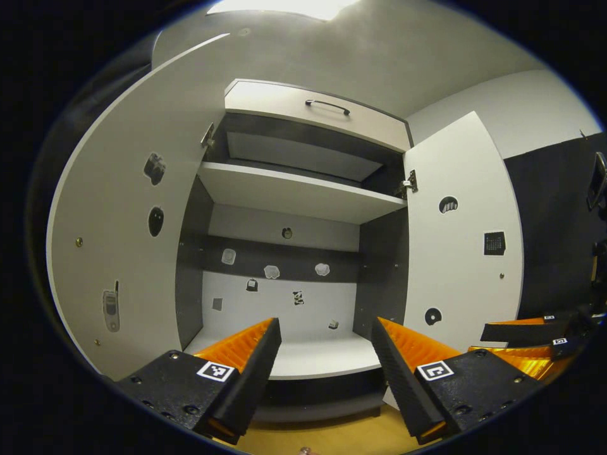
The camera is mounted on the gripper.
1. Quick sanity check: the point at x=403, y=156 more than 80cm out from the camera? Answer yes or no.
no
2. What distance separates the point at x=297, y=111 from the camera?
39.6cm, roughly.
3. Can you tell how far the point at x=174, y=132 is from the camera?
Close to 18.7cm.
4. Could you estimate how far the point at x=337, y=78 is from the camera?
Maybe 137.0cm.
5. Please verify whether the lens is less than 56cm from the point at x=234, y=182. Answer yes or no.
yes
